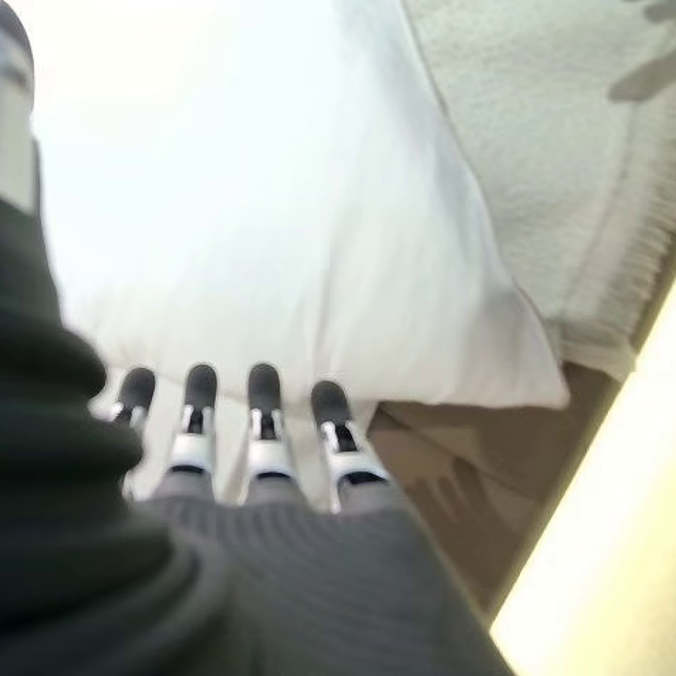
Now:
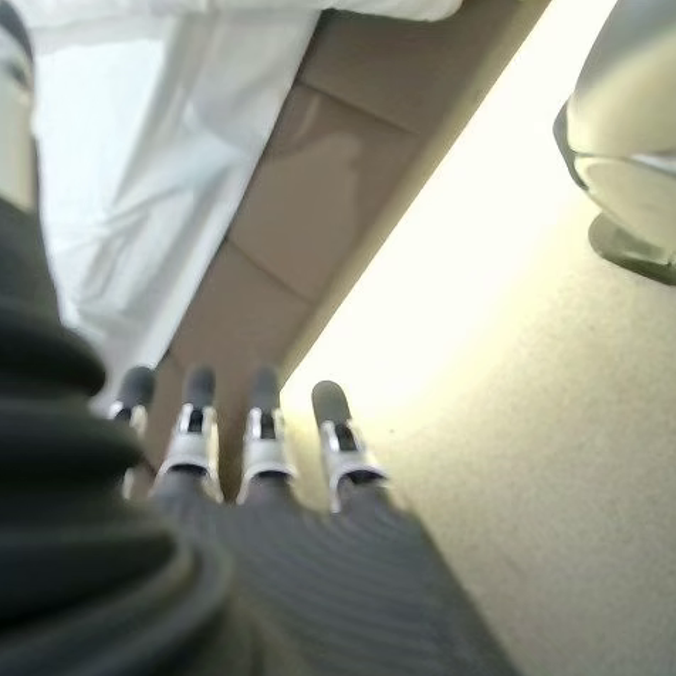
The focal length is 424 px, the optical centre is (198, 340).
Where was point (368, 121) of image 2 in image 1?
[466, 457]
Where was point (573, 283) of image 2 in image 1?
out of view
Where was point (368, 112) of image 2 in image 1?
[464, 449]
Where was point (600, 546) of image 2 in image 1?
out of view
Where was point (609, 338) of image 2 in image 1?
out of view
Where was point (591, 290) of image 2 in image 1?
out of view
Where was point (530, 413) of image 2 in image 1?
out of view
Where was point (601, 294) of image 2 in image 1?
out of view
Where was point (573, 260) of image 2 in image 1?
out of view
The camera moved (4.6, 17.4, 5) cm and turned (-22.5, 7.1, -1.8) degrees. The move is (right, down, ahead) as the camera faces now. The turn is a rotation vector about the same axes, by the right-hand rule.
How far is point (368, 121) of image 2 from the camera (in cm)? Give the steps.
Same point in image 1: (466, 457)
Lens distortion: small
Without the rotation = (466, 457) rotated by (22.5, -7.1, 1.8) degrees = (390, 292)
Shift in y = 292 - 121 = 171 px
Pixels from centre = 292 - 340 = -48 px
Depth = (focal length × move down - pixels from centre × move ahead) / shift = (424 × 17.4 - (-48) × 5) / 171 = (7377.6 - (-240)) / 171 = 7617.6 / 171 = 44.5 cm
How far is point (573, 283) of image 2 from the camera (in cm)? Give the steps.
Same point in image 1: out of view, so can't triangulate
Depth by eye ≈ 50.1 cm
